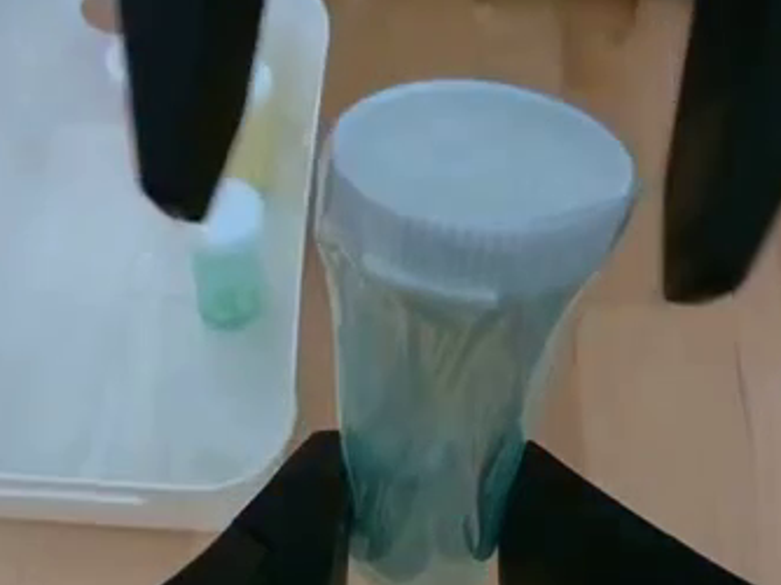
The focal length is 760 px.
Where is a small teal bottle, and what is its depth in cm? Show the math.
Position in the image: (230, 258)
Edge pixels: (192, 253), (263, 253)
Apparent size = 263 - 192 = 71 px
True size ≈ 2.4 cm
Depth = focal length * true size / apparent size = 760 * 2.4 / 71 = 25.7 cm
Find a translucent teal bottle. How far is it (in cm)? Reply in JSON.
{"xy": [452, 338], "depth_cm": 7.1}
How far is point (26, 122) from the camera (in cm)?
31.9
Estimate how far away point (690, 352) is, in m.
0.32
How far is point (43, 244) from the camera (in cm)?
31.8
